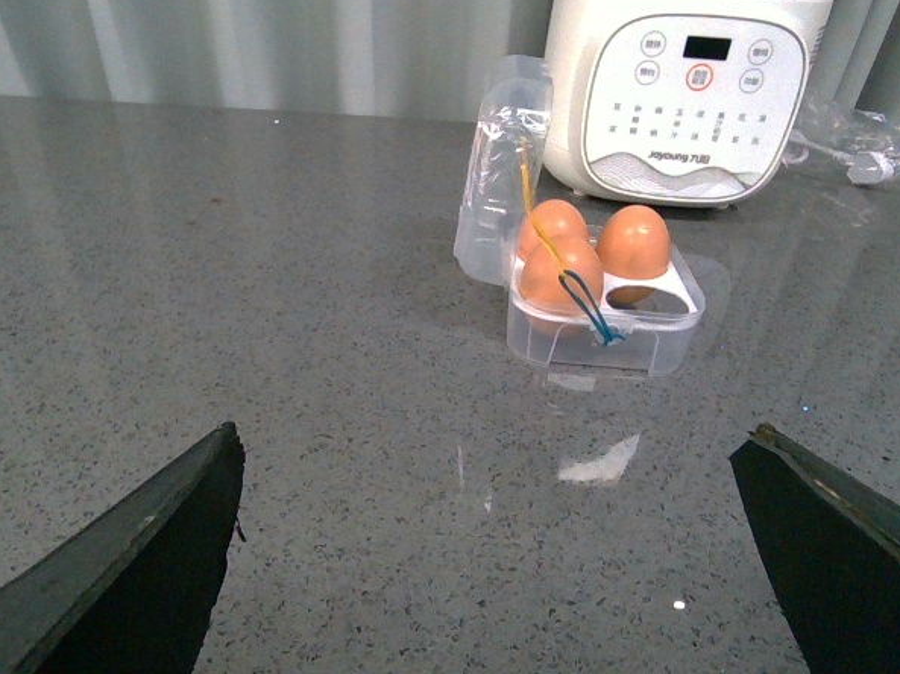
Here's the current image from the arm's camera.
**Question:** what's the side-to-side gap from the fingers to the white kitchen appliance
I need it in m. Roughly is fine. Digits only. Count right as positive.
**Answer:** 0.17

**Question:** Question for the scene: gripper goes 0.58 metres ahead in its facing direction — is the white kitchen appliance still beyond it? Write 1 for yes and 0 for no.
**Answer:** 0

